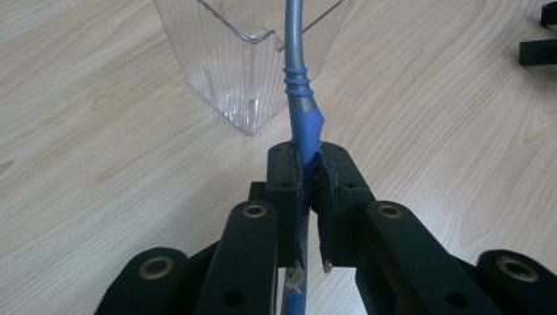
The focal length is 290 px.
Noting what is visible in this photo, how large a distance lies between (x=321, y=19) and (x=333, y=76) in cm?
9.5

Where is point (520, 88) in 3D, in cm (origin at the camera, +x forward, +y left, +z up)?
(28.9, -24.7, 7.1)

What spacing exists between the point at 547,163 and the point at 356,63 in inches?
7.62

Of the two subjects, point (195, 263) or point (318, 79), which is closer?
point (195, 263)

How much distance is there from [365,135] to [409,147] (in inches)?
1.53

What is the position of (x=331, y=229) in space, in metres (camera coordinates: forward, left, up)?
(0.081, -0.015, -0.020)

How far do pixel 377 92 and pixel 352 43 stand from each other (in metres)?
0.06

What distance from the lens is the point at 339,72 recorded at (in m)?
0.27

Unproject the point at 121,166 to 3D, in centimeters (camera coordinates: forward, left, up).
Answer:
(21.4, 11.8, -0.6)

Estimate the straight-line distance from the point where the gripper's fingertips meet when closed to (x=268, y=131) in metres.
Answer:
0.13

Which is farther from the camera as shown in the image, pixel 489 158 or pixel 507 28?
pixel 507 28

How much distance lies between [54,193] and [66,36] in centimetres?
15.2

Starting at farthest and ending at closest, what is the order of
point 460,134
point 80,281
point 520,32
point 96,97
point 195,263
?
point 520,32 → point 460,134 → point 96,97 → point 80,281 → point 195,263

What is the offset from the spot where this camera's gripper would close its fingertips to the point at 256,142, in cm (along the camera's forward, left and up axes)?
(11.9, 2.7, 2.0)

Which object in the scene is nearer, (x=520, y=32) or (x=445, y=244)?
(x=445, y=244)

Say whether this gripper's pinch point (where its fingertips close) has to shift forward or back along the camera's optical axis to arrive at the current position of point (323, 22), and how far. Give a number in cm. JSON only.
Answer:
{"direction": "forward", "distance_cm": 7.2}

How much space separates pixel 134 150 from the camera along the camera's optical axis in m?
0.22

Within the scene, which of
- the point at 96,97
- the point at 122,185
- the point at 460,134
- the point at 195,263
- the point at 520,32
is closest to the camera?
the point at 195,263

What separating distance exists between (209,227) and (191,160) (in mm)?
54

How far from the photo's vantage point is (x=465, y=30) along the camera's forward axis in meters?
0.32

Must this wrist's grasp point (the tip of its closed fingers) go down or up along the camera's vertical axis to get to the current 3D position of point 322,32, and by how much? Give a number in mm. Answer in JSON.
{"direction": "up", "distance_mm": 94}

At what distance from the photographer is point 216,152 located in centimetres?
22.5

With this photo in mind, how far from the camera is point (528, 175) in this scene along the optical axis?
0.813 ft

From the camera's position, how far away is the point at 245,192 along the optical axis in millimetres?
215

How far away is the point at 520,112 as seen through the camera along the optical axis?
0.28 m

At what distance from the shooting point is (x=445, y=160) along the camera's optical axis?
0.802 ft

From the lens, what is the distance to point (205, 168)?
0.720ft
